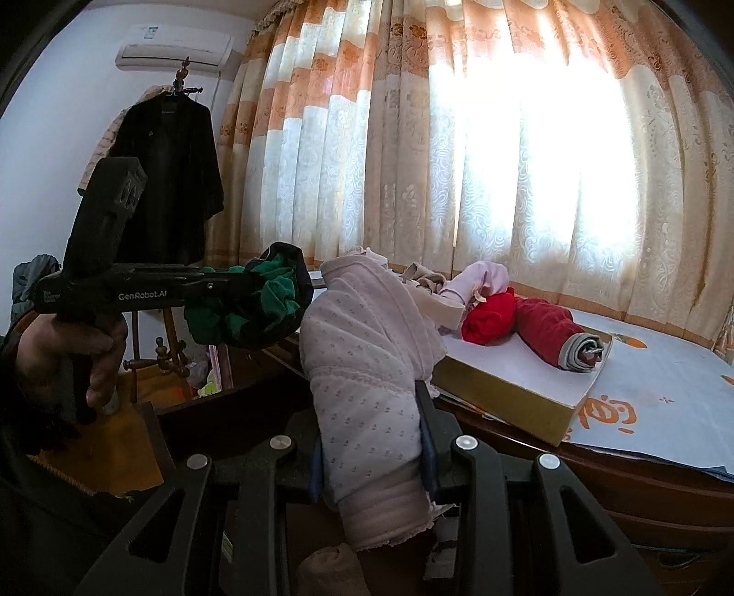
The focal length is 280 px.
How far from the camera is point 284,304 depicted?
7.56 inches

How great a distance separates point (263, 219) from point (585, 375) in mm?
1403

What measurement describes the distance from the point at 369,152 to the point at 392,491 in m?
0.970

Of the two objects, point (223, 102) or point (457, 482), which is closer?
point (457, 482)

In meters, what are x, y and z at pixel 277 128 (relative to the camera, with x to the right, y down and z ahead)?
(-0.456, -0.927, 1.125)

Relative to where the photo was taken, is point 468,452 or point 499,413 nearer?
point 468,452

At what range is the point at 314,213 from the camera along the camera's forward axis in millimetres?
1025

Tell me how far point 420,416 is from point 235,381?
666 mm

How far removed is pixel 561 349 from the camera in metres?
0.242

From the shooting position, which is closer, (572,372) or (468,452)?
(468,452)

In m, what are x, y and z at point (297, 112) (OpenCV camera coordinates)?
(-0.324, -0.918, 1.004)

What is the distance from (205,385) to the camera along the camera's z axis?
1.300 metres

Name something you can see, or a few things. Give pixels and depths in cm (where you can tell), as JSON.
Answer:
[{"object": "rolled pale pink dotted underwear", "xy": [367, 367], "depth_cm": 9.5}, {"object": "dark coat", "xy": [170, 174], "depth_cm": 90.1}, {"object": "green underwear", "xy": [257, 303]}]

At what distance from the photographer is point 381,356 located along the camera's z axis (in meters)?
0.099

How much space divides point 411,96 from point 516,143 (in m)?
0.377

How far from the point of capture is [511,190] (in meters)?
0.604

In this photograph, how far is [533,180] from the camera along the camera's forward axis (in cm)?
55.0

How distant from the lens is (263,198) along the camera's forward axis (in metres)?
1.265
